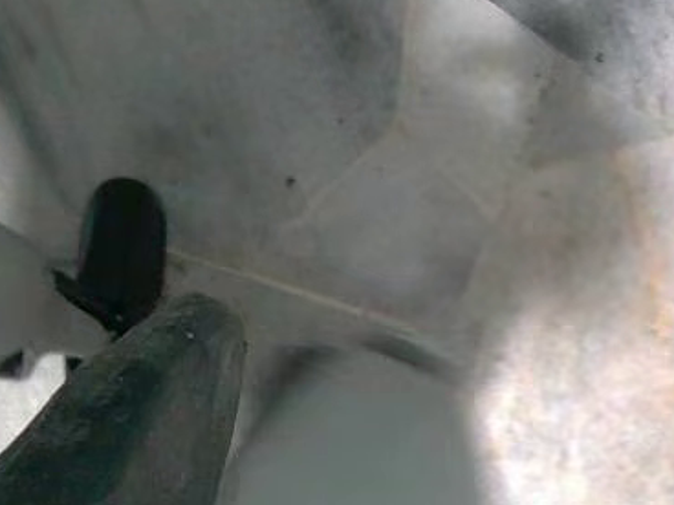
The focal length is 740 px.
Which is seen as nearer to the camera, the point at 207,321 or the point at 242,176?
the point at 207,321

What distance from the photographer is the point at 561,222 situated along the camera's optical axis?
0.626 m

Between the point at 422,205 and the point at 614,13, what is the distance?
0.234 m

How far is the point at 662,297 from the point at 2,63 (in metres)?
0.589

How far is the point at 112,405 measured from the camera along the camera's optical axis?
0.232 ft

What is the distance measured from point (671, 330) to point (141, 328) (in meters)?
0.617

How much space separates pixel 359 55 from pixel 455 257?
0.615 feet

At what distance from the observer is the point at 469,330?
62.8 centimetres

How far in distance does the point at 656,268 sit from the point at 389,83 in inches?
10.98

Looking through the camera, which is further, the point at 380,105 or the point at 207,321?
the point at 380,105

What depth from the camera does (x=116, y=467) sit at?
6.5 cm

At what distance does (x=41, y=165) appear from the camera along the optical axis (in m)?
0.651

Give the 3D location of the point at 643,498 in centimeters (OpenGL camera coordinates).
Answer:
(26.5, -21.3, -61.3)

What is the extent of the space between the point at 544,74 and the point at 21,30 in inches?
17.24

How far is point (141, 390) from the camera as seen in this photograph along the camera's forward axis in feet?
0.242

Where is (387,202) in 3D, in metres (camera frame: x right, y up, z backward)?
(0.043, 0.042, -0.635)

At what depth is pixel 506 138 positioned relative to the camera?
2.070 feet

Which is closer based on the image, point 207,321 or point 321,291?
point 207,321

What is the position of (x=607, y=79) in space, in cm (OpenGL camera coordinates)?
(23.1, 14.9, -62.7)

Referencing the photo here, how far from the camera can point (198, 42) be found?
64.4 cm

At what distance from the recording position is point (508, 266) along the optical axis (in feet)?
2.059
